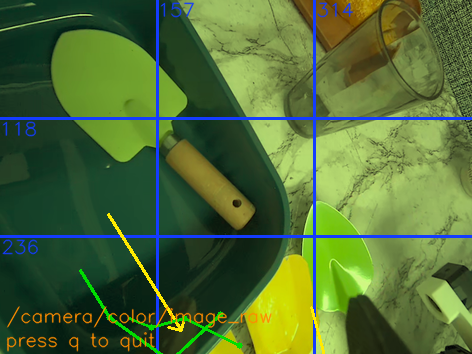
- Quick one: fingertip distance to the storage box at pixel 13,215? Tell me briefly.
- I estimate 17.4 cm.
